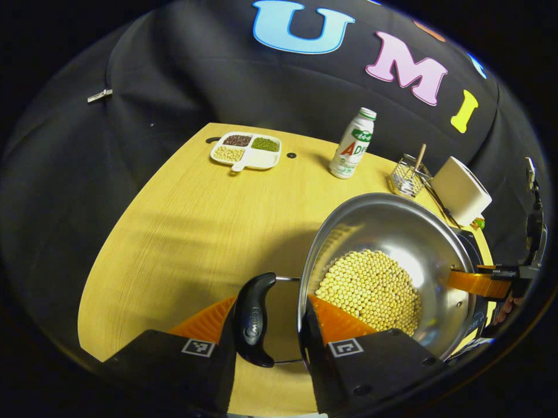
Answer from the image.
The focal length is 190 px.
**Estimate the distance between the camera and the steel pot located at column 394, row 226. Report lengths in millimetres. A rough figure will do.**
217 millimeters.

**How far does the camera sit from pixel column 330, row 87? Report lengths in millimetres. A rough figure will do.**
482 millimeters.

**Which of these two is further from the camera: pixel column 172, row 235, the black side handle located at column 254, row 319?**
Pixel column 172, row 235.

**How much more distant from the viewpoint is pixel column 206, row 146 than pixel column 313, row 325? Report lengths in millimetres. A rough figure will do.**
351 millimeters.

**Report the depth value at pixel column 153, row 148. Report lengths in millimetres. A rough figure will do.**
565 millimeters.

